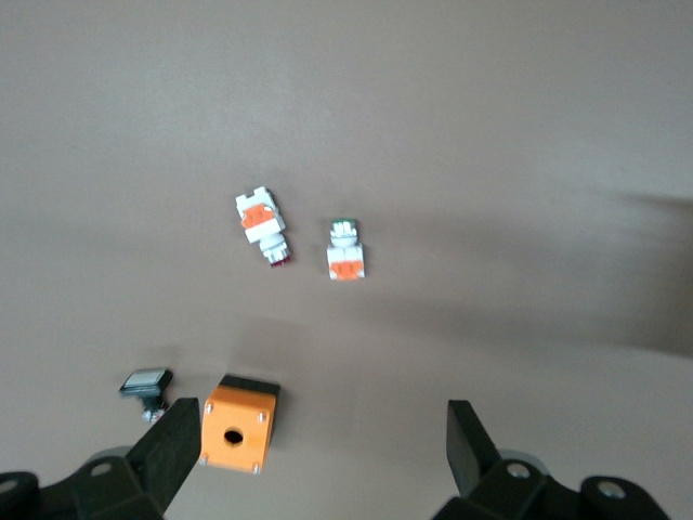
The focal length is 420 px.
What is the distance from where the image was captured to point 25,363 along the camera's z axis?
1.688ft

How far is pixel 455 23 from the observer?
1.372ft

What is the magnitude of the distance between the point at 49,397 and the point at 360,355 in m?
0.396

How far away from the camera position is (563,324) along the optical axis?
0.480 meters

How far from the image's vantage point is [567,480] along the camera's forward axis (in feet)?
1.718

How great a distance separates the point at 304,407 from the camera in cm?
51.5

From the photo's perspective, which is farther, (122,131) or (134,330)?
(134,330)

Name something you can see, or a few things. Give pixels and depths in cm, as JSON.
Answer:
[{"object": "pale cap", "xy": [143, 385], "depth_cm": 48.6}, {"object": "orange box", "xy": [240, 421], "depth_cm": 45.2}, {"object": "red button", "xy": [263, 224], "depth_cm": 44.0}]

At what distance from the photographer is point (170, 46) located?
1.415 feet

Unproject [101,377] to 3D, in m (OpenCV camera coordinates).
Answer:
(-0.308, 0.140, 0.516)

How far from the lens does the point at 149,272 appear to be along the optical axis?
0.485 m

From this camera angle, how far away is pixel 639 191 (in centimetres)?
44.6

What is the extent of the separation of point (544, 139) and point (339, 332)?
30.7cm

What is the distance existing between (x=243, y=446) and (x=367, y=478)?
6.87 inches

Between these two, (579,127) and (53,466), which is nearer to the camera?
(579,127)

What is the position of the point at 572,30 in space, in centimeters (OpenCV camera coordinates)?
(22.2, -23.4, 41.6)

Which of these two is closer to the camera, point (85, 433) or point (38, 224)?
point (38, 224)

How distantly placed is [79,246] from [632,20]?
63.6 centimetres
